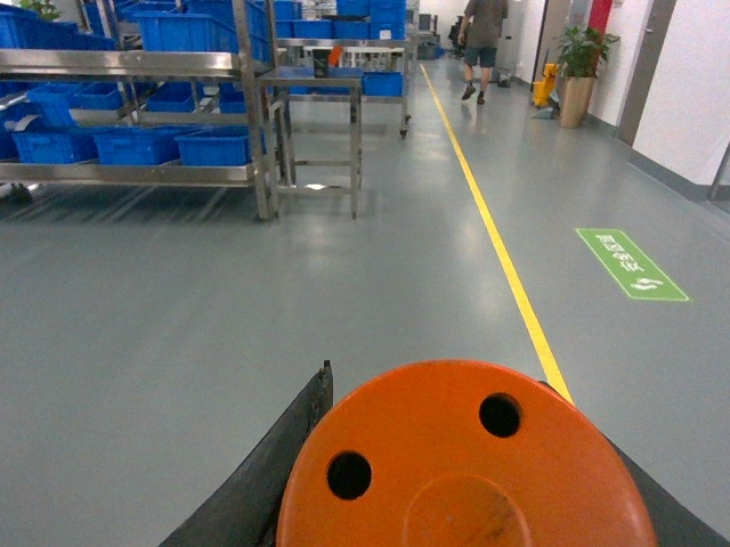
Which one is closer up, pixel (509, 530) or pixel (248, 101)? Format: JSON

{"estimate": "pixel (509, 530)"}

Along the viewing direction, how far away is pixel (235, 165)? Answer in metres. Format: JSON

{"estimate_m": 2.45}

Which has the larger depth value, pixel (519, 437) or pixel (37, 41)? Format: JSON

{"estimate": "pixel (37, 41)"}

Let me know the depth of pixel (213, 72). Answer in metres. Format: JSON

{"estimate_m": 2.16}

What distance separates pixel (463, 509) from the camera? Answer in metres. Format: JSON

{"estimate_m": 0.07}

